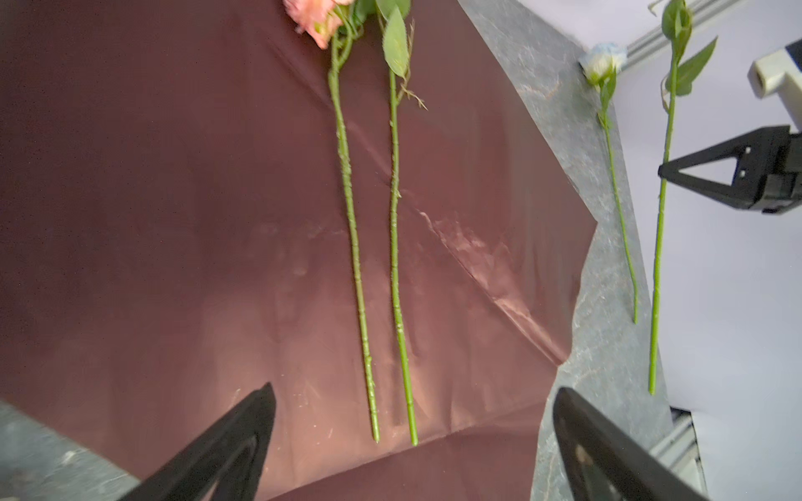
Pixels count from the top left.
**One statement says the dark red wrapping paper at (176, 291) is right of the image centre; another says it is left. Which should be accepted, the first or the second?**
the second

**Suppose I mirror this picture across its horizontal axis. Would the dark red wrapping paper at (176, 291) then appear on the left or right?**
left

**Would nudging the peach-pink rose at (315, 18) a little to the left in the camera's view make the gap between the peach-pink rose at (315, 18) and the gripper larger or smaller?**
larger

